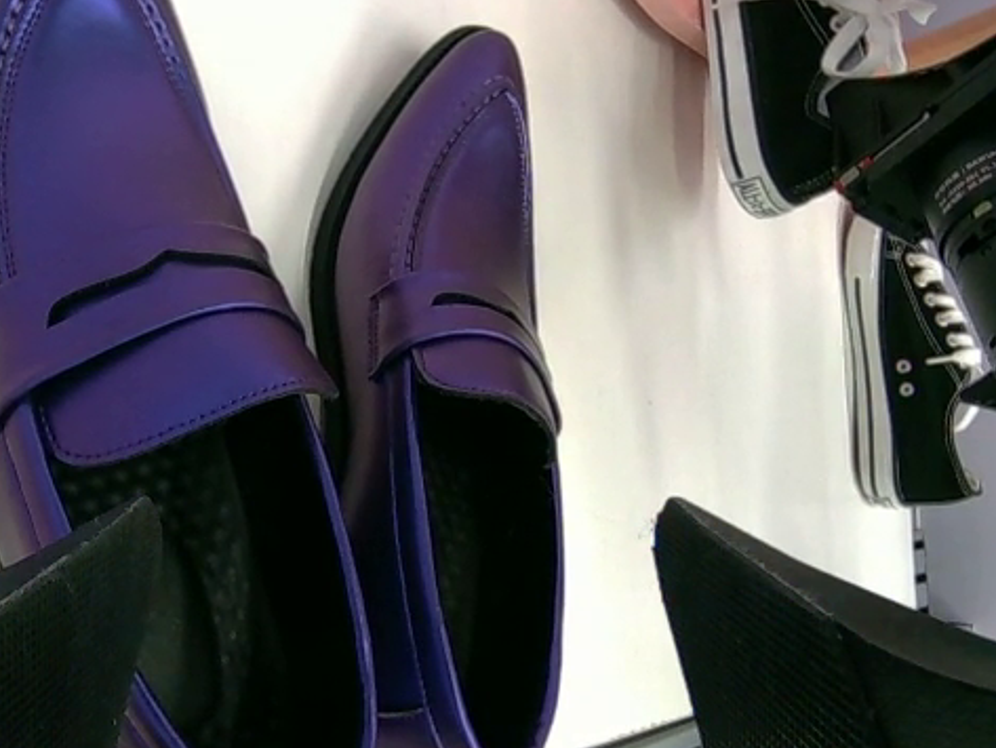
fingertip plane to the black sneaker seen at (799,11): 383 mm
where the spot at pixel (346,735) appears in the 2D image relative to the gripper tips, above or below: Below
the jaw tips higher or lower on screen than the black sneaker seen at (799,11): Lower
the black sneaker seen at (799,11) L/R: Right
